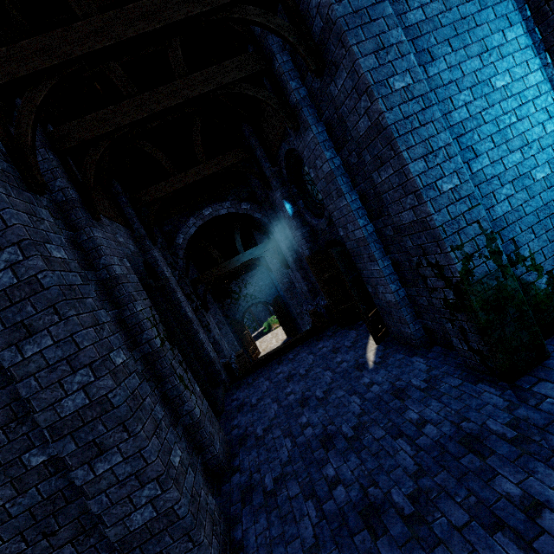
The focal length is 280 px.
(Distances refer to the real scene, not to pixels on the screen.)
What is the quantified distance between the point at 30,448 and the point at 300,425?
13.3 feet

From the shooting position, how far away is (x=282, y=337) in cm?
2294

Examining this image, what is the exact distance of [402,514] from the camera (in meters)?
3.02

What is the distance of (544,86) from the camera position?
4391 millimetres

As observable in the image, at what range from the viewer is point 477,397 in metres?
3.97

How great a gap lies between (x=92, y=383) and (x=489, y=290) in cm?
514

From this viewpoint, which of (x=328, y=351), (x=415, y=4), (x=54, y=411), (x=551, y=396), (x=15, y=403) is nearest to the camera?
(x=54, y=411)

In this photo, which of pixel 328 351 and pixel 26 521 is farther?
pixel 328 351

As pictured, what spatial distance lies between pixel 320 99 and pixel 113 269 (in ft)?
16.0

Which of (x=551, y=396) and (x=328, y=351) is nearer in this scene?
(x=551, y=396)

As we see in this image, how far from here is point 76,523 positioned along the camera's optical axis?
10.7 ft

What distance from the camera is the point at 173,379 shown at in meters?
4.97

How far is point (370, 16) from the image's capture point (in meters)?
3.60

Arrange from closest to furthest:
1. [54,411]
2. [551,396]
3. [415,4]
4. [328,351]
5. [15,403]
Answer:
1. [54,411]
2. [15,403]
3. [551,396]
4. [415,4]
5. [328,351]

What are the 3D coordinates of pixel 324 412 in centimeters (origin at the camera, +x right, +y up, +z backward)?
(92, -265, -541)

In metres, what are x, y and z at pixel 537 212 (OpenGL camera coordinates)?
(4.08, 1.01, -4.34)

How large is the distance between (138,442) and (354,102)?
518 cm

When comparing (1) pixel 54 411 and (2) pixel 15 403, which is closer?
(1) pixel 54 411

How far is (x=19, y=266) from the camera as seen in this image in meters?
2.93

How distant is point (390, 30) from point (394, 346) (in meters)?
5.74

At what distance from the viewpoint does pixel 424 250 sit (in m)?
4.16

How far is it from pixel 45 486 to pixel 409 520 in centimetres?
409

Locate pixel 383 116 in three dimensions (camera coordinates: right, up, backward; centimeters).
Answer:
(139, 211, -364)
